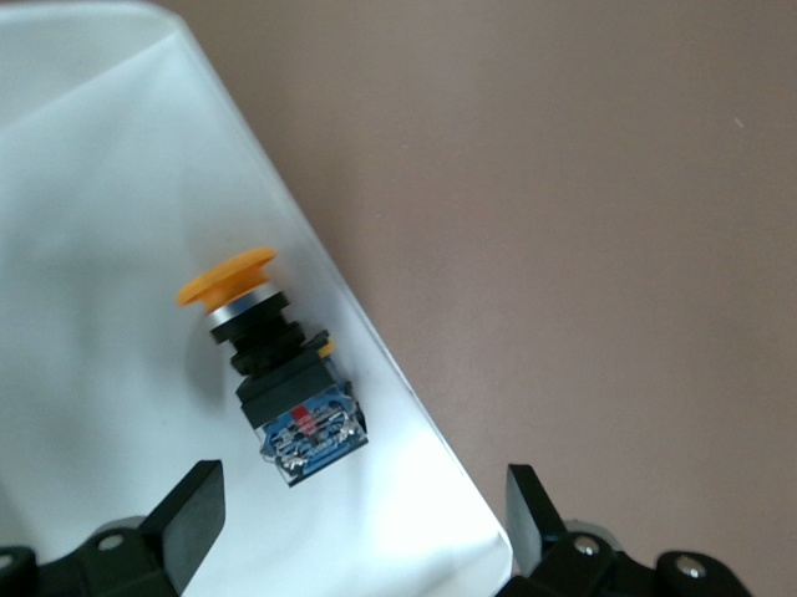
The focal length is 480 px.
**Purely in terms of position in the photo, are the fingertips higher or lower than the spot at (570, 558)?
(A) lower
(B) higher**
B

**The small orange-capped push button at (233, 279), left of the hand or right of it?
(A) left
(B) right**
A

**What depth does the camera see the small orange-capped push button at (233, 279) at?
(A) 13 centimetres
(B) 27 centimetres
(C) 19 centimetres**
C

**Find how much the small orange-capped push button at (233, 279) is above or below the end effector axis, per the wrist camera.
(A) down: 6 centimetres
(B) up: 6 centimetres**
B

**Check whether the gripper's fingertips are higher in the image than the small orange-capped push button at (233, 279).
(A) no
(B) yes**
A

